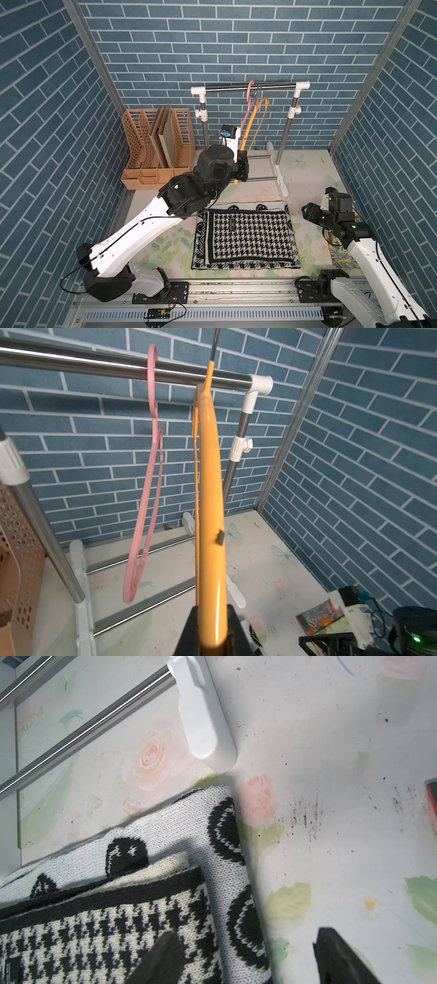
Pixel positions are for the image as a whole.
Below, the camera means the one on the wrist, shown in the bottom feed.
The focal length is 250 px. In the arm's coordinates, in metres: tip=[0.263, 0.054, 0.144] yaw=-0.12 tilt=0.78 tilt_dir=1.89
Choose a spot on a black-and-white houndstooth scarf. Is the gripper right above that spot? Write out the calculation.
Black-and-white houndstooth scarf: at (84, 952)
Spot straight below the gripper: (301, 894)
Error right in the picture ≈ -0.199 m
Error up in the picture ≈ -0.055 m
Picture right, in the arm's axes = (cos(yaw), sin(yaw)) = (cos(-0.12), sin(-0.12)) = (0.993, -0.120)
Picture up, in the arm's axes = (-sin(yaw), cos(yaw)) = (0.120, 0.993)
Move = error right × picture right + error up × picture up = -0.199 × (0.993, -0.120) + (-0.055) × (0.120, 0.993) = (-0.204, -0.031) m
Target = tip + move = (0.263, 0.054) + (-0.204, -0.031) = (0.059, 0.023) m
Length of the move = √((-0.204)² + (-0.031)²) = 0.206 m
Lined up (within 0.02 m)? 0.206 ≥ 0.02, so no
